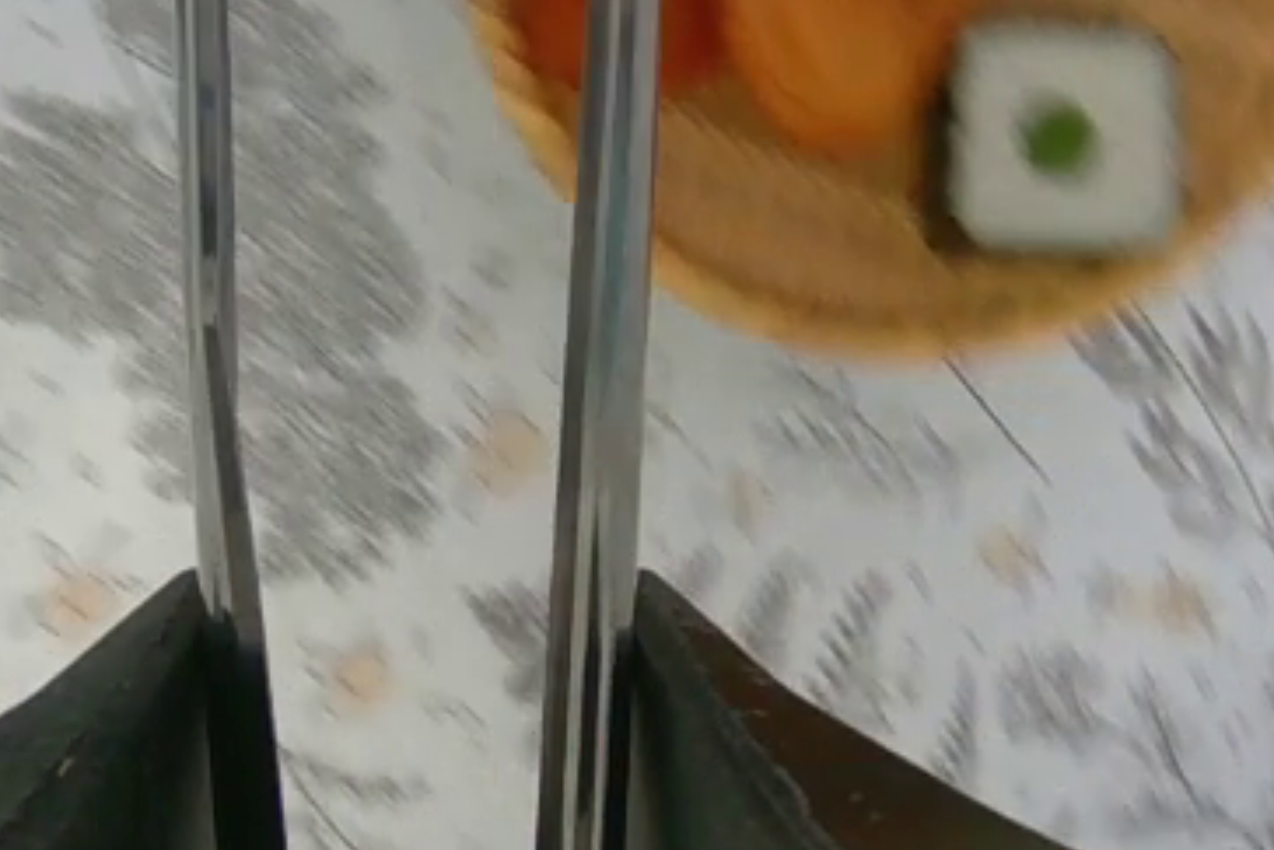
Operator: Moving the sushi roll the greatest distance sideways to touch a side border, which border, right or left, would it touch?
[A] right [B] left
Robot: B
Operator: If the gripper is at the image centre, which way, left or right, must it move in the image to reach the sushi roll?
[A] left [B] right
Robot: B
